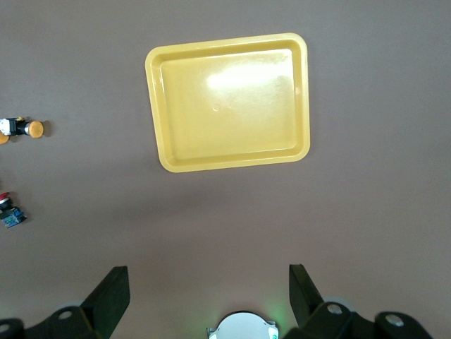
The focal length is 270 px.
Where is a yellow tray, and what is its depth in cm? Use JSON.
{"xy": [229, 102], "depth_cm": 59.9}
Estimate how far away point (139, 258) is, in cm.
68.8
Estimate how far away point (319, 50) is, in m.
0.571
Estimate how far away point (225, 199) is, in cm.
65.0
